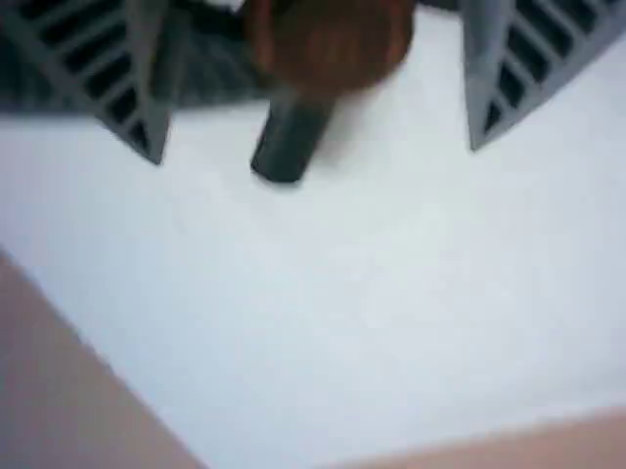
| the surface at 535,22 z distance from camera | 98 millimeters |
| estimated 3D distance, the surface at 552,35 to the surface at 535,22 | 5 millimeters |
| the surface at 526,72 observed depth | 105 millimeters |
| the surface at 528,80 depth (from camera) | 106 millimeters |
